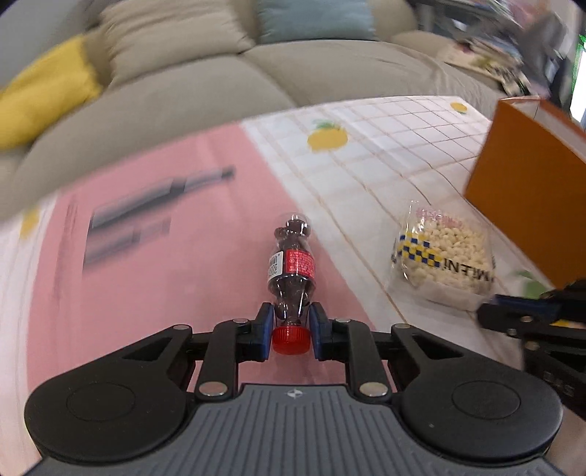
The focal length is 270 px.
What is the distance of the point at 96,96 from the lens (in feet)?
1.735

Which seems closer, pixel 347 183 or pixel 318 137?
pixel 347 183

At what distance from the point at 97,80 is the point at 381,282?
3.114ft

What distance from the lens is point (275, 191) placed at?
25.4 cm

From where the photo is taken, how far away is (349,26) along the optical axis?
736mm

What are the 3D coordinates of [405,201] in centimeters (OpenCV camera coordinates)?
(10.6, -4.1, 24.3)

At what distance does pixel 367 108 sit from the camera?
38.2 cm

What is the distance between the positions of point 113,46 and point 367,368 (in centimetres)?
97.9

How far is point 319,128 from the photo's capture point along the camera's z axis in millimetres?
333

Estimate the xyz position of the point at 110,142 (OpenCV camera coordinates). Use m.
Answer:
(-0.307, -0.171, 0.358)

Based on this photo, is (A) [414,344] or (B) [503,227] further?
(B) [503,227]

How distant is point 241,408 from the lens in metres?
0.053

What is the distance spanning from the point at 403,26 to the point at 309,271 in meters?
1.422

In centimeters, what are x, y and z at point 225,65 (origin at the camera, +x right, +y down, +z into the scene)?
(-16.9, -44.0, 55.1)

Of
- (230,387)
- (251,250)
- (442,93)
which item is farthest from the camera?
(442,93)

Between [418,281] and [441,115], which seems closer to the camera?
[418,281]

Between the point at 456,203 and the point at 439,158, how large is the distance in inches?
3.30

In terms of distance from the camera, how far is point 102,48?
0.551 metres

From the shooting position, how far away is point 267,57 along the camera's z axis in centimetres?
59.5

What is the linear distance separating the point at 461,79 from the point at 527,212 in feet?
2.153

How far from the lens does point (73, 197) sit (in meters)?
0.272

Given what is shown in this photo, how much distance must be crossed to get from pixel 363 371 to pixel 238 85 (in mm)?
540

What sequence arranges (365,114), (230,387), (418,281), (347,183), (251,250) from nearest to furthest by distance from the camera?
(230,387)
(418,281)
(251,250)
(347,183)
(365,114)
